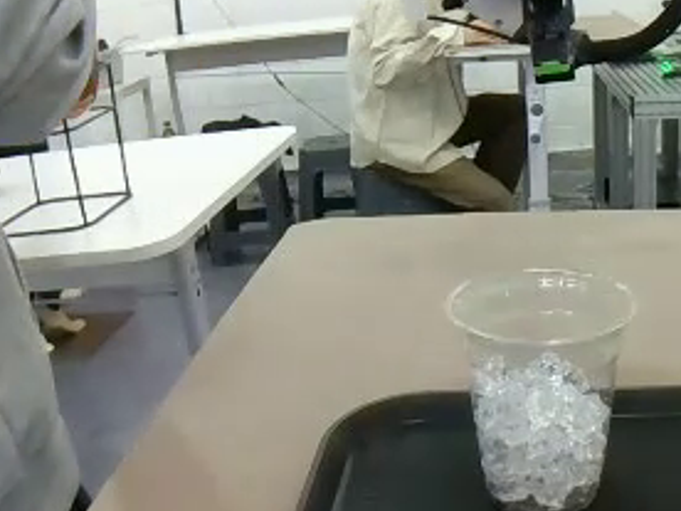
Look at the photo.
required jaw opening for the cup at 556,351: 69 mm
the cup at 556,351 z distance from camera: 389 mm
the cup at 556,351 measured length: 125 mm
